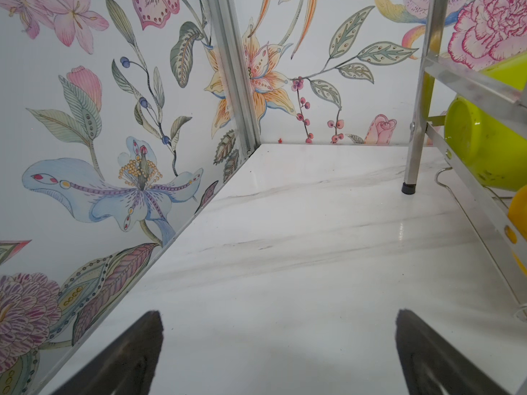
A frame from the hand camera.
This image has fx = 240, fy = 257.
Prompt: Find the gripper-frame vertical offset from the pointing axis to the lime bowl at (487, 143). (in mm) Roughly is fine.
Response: 33 mm up.

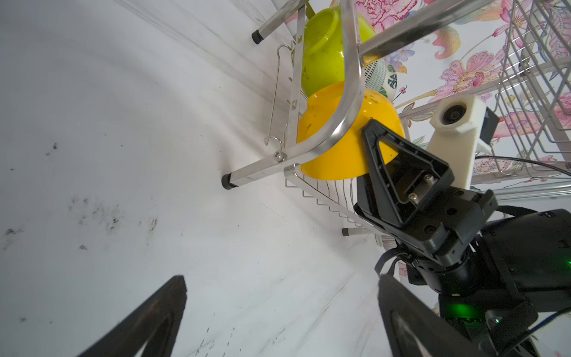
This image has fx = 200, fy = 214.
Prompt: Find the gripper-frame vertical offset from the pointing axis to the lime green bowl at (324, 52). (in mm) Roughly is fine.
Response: 101 mm up.

